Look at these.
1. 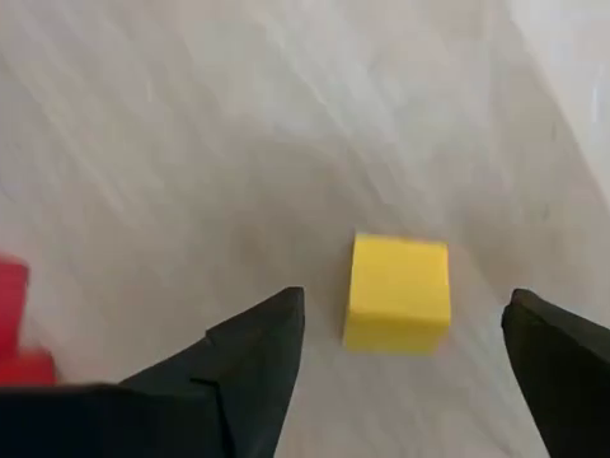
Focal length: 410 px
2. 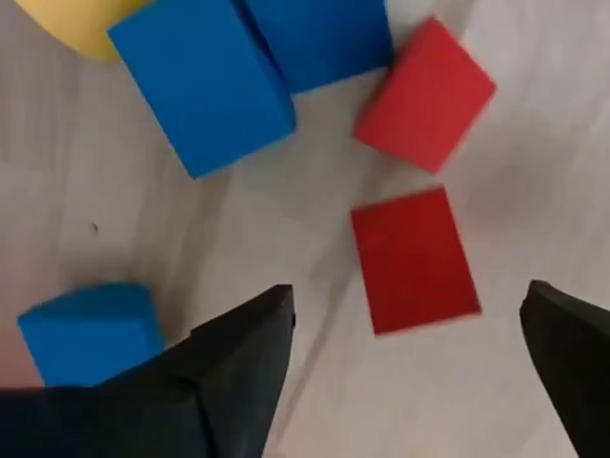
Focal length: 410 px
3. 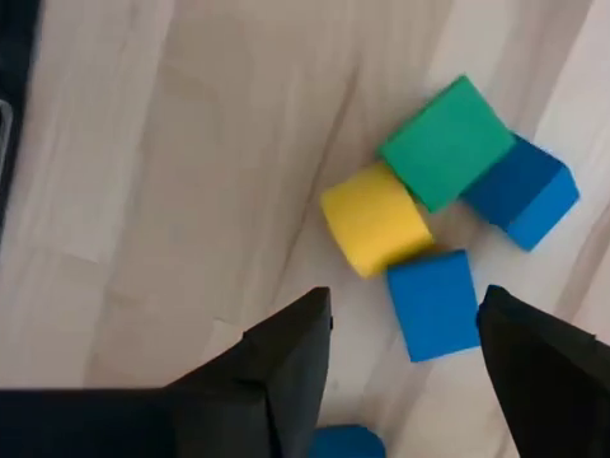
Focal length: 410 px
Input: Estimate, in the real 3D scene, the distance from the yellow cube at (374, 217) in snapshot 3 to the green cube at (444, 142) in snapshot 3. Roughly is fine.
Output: 4cm
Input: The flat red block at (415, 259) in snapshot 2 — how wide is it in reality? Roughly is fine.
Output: 3cm
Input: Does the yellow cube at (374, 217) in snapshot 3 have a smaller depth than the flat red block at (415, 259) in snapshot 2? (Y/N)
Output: N
